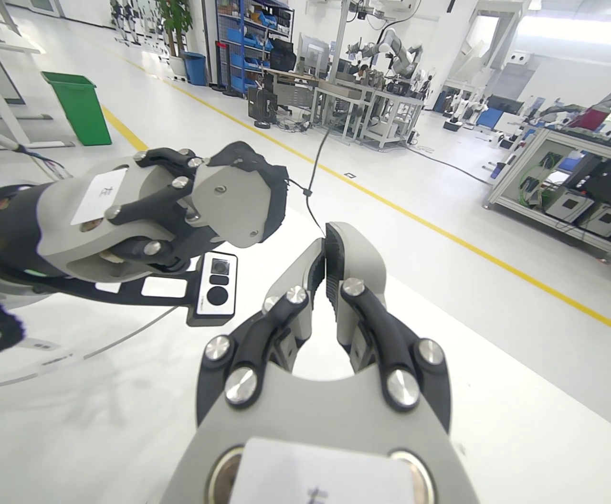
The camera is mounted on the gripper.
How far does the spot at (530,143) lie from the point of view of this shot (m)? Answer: 2.235
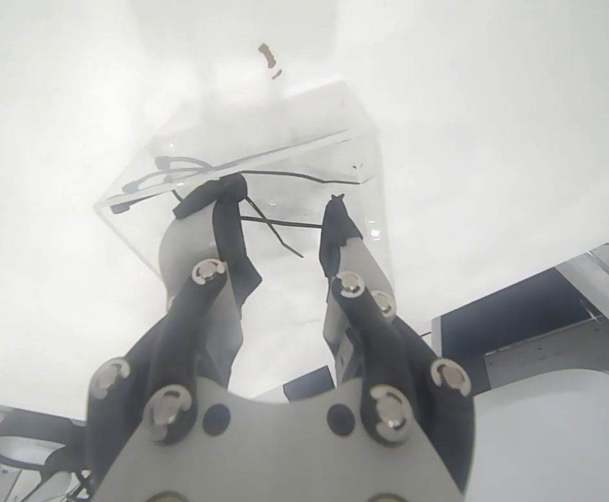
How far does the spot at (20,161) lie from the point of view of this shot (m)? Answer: 0.118
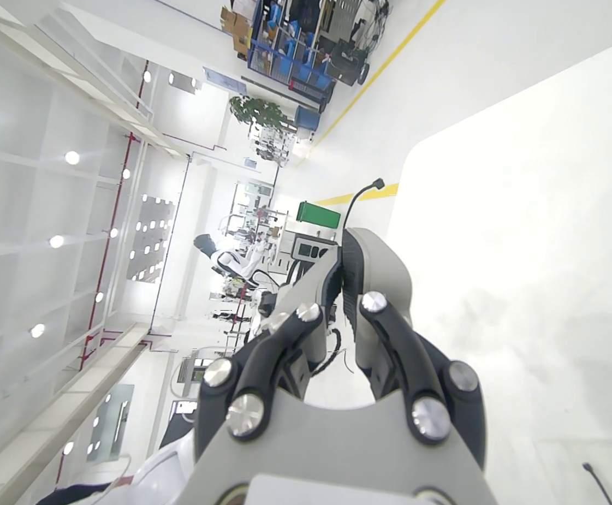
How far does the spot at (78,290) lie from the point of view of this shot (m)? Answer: 5.880
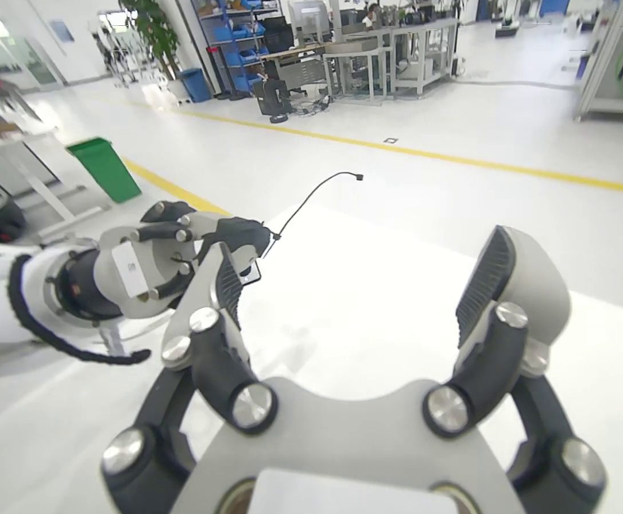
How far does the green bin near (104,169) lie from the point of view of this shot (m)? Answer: 2.193
